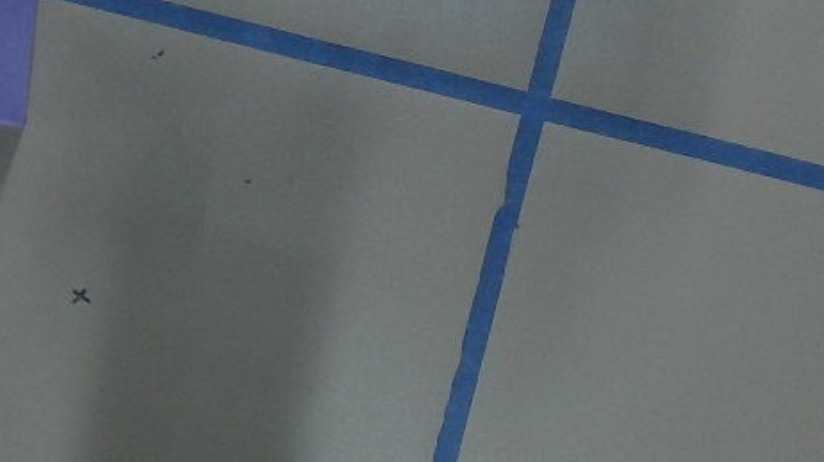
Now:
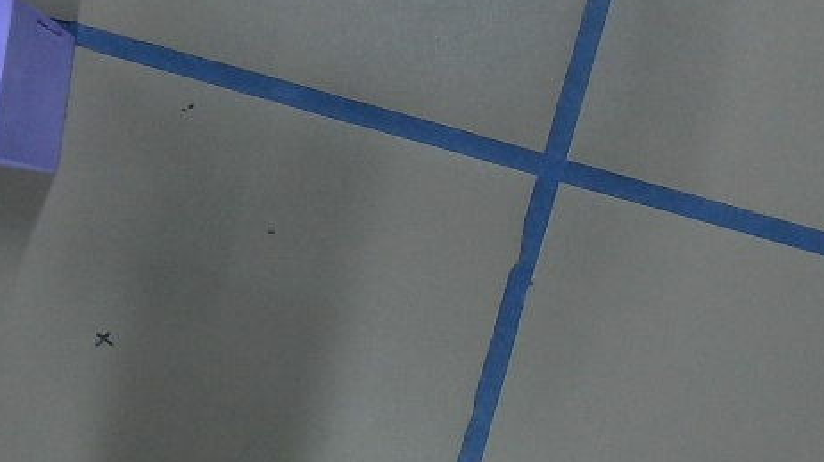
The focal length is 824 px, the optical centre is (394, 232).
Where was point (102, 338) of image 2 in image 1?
[79, 294]
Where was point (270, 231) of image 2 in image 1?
[246, 180]
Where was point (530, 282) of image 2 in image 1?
[516, 226]
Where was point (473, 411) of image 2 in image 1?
[461, 359]
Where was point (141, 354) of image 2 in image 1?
[119, 310]
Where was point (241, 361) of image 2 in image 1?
[222, 314]
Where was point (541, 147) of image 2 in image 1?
[524, 85]
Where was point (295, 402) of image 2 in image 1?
[278, 355]
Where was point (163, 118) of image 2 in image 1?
[132, 67]
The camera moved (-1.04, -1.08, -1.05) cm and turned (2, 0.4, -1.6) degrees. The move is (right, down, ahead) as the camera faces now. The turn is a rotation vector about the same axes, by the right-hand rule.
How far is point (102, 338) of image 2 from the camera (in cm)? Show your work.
Same point in image 1: (79, 294)
Lens distortion: small
Without the rotation = (79, 294) rotated by (-2, -0.4, 1.6) degrees = (69, 314)
Shift in x = 69 − 102 = -33 px
Pixels from centre = 69 − 394 = -325 px
Depth = (focal length × move right − pixels from centre × move ahead) ÷ shift = (824 × (-1.04) − (-325) × (-1.05)) ÷ (-33) = (-856.96 − 341.25) ÷ (-33) = -1198.21 ÷ (-33) = 36.3 cm
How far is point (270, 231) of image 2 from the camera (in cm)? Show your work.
Same point in image 1: (246, 180)
Lens distortion: small
Without the rotation = (246, 180) rotated by (-2, -0.4, 1.6) degrees = (241, 205)
Shift in x = 241 − 270 = -29 px
Pixels from centre = 241 − 394 = -153 px
Depth = (focal length × move right − pixels from centre × move ahead) ÷ shift = (824 × (-1.04) − (-153) × (-1.05)) ÷ (-29) = (-856.96 − 160.65) ÷ (-29) = -1017.61 ÷ (-29) = 35.1 cm
